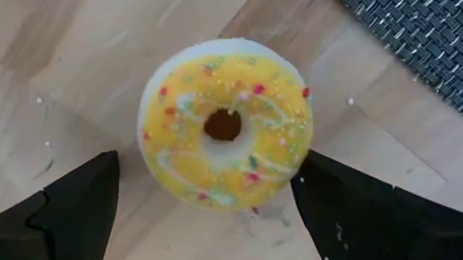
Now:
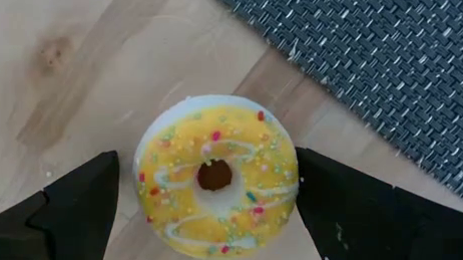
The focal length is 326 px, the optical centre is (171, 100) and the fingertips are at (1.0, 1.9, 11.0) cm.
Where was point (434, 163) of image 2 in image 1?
[453, 88]
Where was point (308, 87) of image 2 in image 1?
[324, 2]
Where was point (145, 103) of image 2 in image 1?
[141, 22]
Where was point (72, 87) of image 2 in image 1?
[59, 3]
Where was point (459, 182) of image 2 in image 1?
out of view
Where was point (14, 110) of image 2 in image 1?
out of view
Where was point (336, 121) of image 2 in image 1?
[352, 43]
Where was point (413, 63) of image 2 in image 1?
out of view
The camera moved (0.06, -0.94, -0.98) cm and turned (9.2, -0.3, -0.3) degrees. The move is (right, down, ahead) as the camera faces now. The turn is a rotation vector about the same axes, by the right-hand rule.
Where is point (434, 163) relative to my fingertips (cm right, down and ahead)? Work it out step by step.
Same point in image 1: (453, 88)
Lens distortion: small
With the camera's turn undone = (453, 88) rotated by (-9.2, 0.3, 0.3) degrees = (458, 142)
Shift in x = 458 - 434 = 24 px
Pixels from centre = 458 - 171 = 287 px
Depth = (focal length * move right - pixels from centre * move ahead) / shift = (326 * 0.06 - 287 * (-0.98)) / 24 = (19.56 - (-281.26)) / 24 = 300.82 / 24 = 12.5 cm
Right of the camera = (x - centre x) * depth / focal length = (434 - 171) * 12.5 / 326 = 10.1 cm
Down from the camera = (y - centre y) * depth / focal length = (163 - 100) * 12.5 / 326 = 2.4 cm
From the fingertips = (right, down, depth) - fingertips = (10.1, 2.4, 12.5) - (1.0, 1.9, 11.0) = (9.1, 0.5, 1.5) cm
Is that point where the fingertips would close? no
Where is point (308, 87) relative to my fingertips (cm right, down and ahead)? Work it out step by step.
Same point in image 1: (324, 2)
Lens distortion: small
With the camera's turn undone = (324, 2) rotated by (-9.2, 0.3, 0.3) degrees = (321, 58)
Shift in y = 58 - 87 = -29 px
Pixels from centre = 58 - 100 = -42 px
Depth = (focal length * move down - pixels from centre * move ahead) / shift = (326 * (-0.94) - (-42) * (-0.98)) / (-29) = (-306.44 - 41.16) / (-29) = -347.6 / (-29) = 12.0 cm
Right of the camera = (x - centre x) * depth / focal length = (308 - 171) * 12.0 / 326 = 5.0 cm
Down from the camera = (y - centre y) * depth / focal length = (87 - 100) * 12.0 / 326 = -0.5 cm
From the fingertips = (right, down, depth) - fingertips = (5.0, -0.5, 12.0) - (1.0, 1.9, 11.0) = (4.0, -2.4, 1.0) cm
Is that point where the fingertips would close? no
